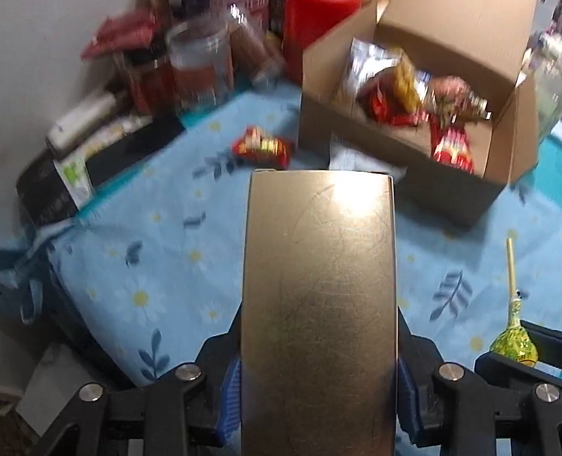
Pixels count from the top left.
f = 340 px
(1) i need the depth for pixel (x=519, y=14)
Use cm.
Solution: ~35.6 cm
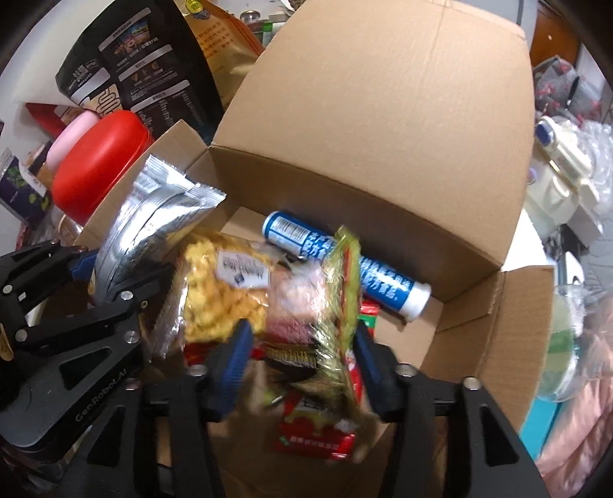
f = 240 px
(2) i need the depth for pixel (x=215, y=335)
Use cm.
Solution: ~13.1 cm
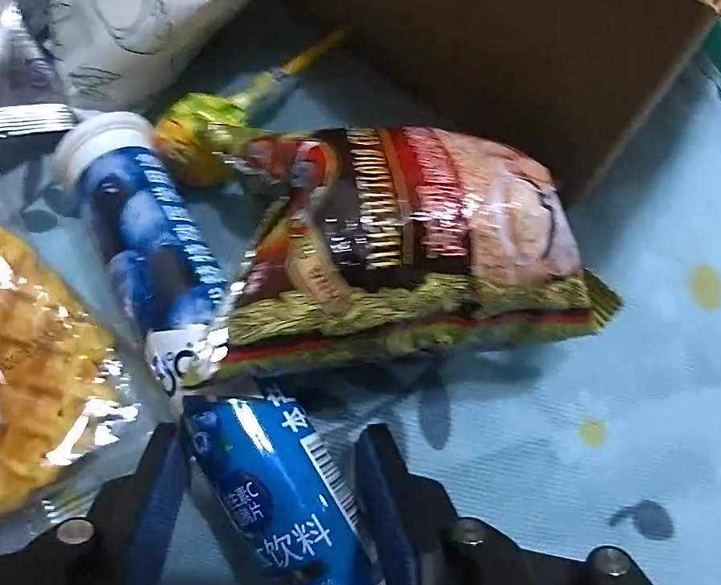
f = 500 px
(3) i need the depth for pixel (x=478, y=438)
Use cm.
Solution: ~12.7 cm
